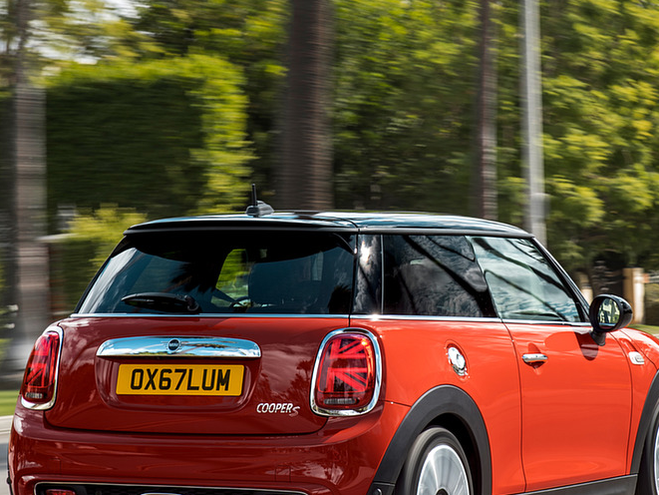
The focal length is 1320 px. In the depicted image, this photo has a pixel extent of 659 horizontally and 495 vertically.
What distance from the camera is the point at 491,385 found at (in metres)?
5.83

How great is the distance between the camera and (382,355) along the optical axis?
17.2ft

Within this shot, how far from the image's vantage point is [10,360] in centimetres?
1825

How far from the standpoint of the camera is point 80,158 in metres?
28.1

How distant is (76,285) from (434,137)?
11.3m

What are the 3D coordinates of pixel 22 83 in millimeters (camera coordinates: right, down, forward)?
(-4269, -2278, 18344)

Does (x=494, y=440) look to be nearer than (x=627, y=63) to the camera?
Yes

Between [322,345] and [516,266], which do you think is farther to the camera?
[516,266]

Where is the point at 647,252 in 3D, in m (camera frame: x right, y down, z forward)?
(9.38, 0.17, 38.98)

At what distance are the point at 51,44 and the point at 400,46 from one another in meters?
11.9

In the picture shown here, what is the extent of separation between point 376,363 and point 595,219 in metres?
25.2

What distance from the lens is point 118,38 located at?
3086 cm

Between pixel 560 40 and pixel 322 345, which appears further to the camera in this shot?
pixel 560 40

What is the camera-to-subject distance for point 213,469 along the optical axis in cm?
515

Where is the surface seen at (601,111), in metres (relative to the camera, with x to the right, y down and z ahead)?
(6.27, -3.13, 30.56)

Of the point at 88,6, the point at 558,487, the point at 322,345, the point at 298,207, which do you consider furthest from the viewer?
the point at 88,6

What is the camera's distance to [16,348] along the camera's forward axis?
18.3m

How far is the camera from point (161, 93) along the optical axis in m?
27.8

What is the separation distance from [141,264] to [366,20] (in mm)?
28224

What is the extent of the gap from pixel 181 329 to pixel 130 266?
0.55 meters

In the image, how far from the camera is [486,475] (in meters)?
5.75

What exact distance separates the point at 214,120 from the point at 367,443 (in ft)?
76.3

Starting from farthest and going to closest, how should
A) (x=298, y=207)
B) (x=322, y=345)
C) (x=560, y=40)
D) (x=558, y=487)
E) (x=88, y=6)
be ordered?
1. (x=560, y=40)
2. (x=88, y=6)
3. (x=298, y=207)
4. (x=558, y=487)
5. (x=322, y=345)
